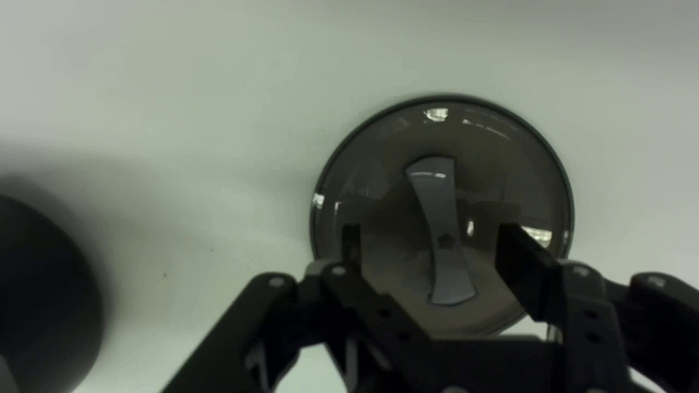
As far as I can tell, the spot at pixel (605, 313) is 3.7 inches from the camera.
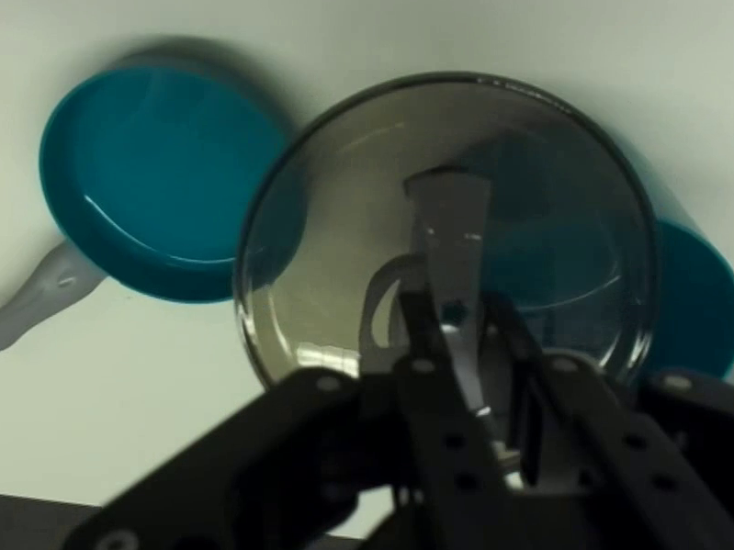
As far as I can tell, the spot at pixel (0, 499) is 29.4 inches from the camera.
